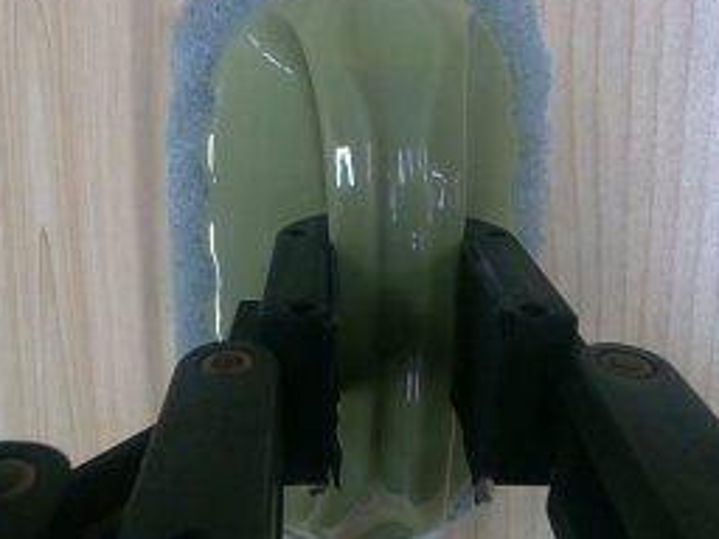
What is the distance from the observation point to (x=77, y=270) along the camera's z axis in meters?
0.218

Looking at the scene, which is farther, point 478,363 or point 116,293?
point 116,293

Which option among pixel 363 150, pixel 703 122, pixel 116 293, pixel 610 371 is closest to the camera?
pixel 610 371

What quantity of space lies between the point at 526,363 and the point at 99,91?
7.04 inches

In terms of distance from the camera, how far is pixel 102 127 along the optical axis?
202 millimetres

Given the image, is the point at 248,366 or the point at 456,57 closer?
the point at 248,366

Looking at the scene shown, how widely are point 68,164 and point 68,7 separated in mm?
53

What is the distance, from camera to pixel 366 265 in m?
0.095

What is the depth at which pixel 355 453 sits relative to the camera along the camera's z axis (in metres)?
0.099

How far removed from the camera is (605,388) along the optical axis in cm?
6.9

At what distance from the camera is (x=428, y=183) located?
0.095 meters

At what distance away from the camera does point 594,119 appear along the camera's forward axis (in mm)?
153

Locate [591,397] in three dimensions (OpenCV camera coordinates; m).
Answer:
(0.026, 0.014, 0.070)

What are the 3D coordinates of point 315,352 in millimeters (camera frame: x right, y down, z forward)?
(-6, 10, 77)

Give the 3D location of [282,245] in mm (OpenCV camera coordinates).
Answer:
(-12, -4, 95)

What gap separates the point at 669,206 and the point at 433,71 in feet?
0.281

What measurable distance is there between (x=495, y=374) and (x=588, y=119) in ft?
0.319

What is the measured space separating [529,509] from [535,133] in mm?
109

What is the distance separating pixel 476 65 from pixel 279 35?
0.036m

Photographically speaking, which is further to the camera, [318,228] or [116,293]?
[116,293]

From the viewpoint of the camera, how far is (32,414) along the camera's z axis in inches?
9.45

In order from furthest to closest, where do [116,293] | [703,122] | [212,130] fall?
[116,293] → [703,122] → [212,130]

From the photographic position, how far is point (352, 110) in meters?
0.094
